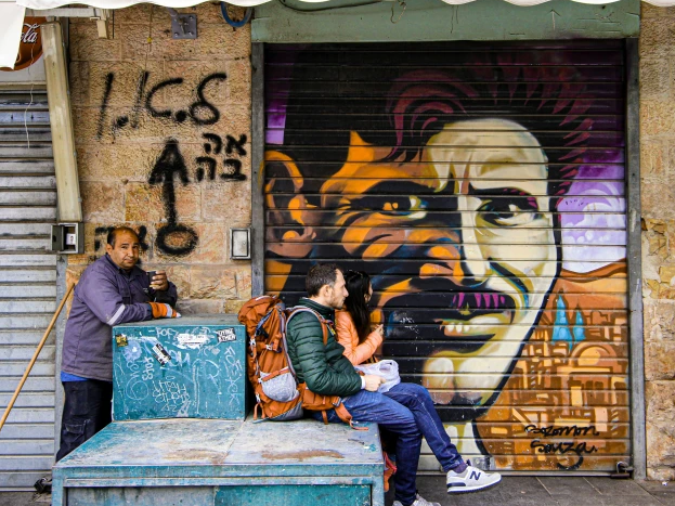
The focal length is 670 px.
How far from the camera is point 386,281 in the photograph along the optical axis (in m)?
5.21

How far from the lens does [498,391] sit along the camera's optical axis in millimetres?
5188

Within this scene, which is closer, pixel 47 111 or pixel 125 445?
pixel 125 445

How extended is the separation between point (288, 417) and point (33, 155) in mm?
2917

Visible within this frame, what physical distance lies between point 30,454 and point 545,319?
4.08 meters

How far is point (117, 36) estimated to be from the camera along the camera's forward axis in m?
5.18

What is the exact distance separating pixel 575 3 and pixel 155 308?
386 centimetres

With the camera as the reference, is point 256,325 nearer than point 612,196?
Yes

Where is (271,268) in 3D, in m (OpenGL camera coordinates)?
(-0.52, -0.12, -5.24)

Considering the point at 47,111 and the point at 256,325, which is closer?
the point at 256,325

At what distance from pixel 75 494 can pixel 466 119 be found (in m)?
3.74

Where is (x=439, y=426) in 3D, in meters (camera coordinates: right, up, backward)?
(0.66, -1.13, -4.38)

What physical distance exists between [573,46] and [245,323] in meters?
3.36

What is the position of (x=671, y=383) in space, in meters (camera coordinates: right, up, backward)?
(2.53, -0.99, -5.10)

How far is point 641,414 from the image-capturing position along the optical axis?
5.10 meters

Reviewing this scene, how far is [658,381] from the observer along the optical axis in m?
5.10

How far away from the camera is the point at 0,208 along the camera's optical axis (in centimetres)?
521

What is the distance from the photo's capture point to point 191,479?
10.8 ft

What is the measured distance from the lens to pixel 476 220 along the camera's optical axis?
5230 millimetres

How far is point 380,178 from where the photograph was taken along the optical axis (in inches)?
206

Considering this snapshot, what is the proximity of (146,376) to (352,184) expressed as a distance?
7.08 feet
